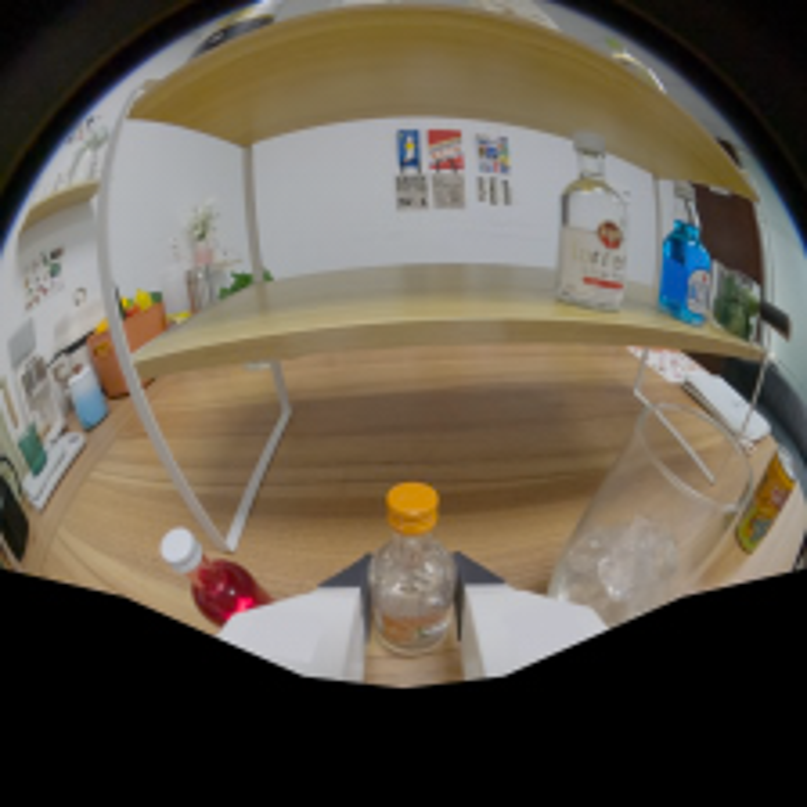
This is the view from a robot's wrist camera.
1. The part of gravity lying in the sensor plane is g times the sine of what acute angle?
58°
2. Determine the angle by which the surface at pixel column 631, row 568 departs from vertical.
4°
